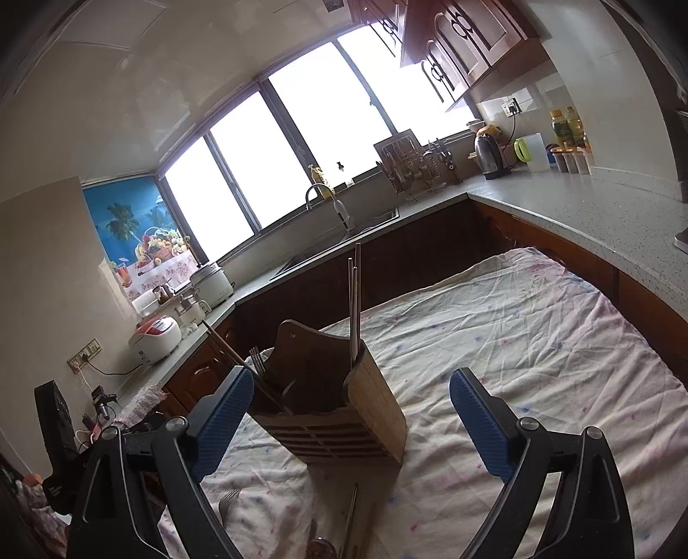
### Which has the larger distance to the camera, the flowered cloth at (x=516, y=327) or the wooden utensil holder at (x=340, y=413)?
The flowered cloth

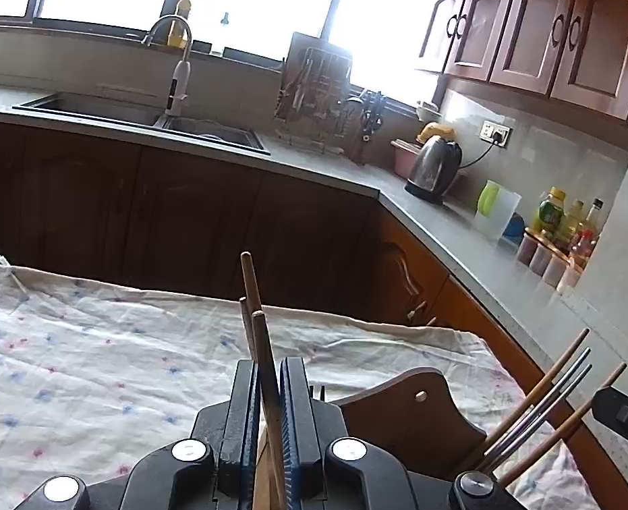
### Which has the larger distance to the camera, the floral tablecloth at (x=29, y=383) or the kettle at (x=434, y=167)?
The kettle

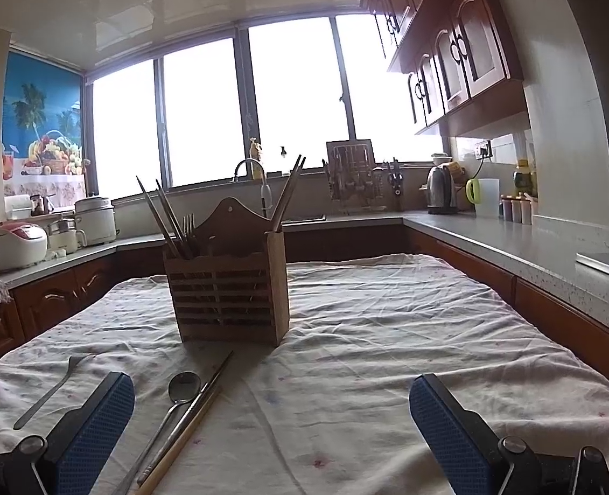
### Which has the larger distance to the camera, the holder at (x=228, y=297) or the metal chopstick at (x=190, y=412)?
The holder

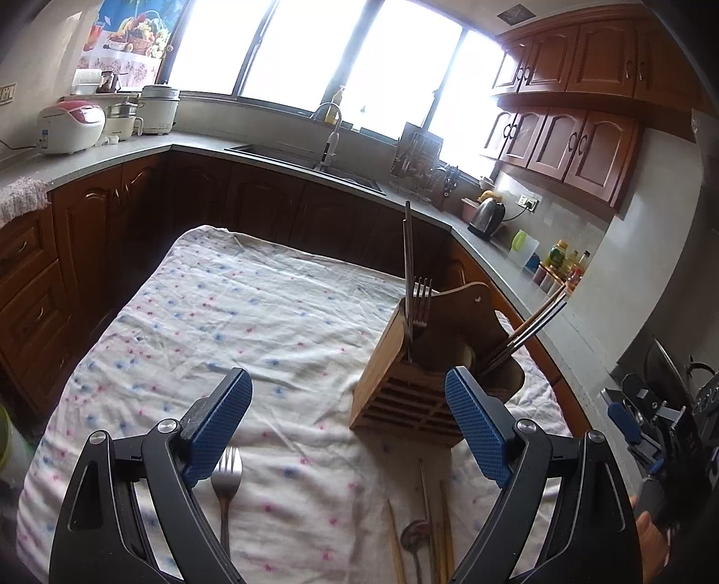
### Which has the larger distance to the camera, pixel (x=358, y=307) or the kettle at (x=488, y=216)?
The kettle at (x=488, y=216)

